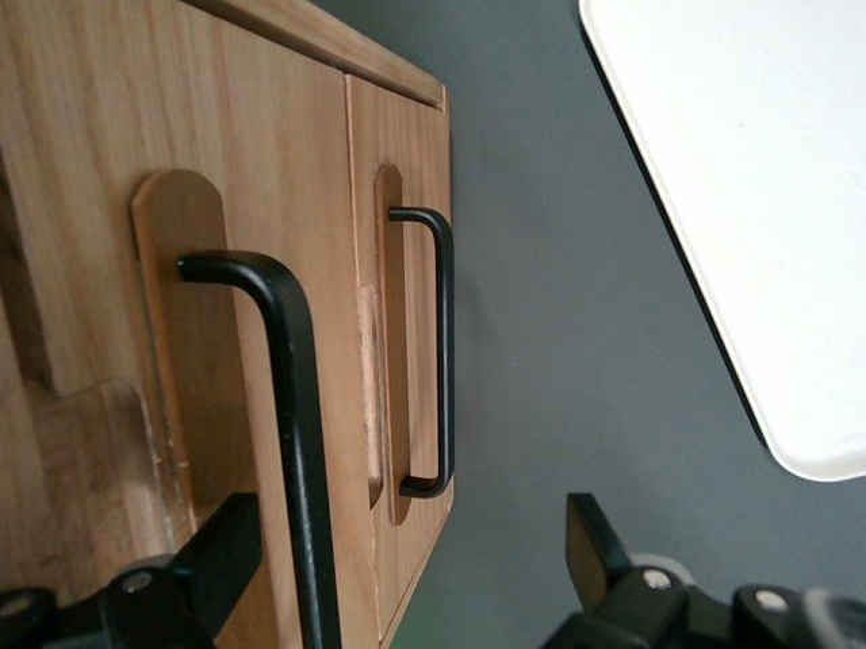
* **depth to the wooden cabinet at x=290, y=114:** 19 cm
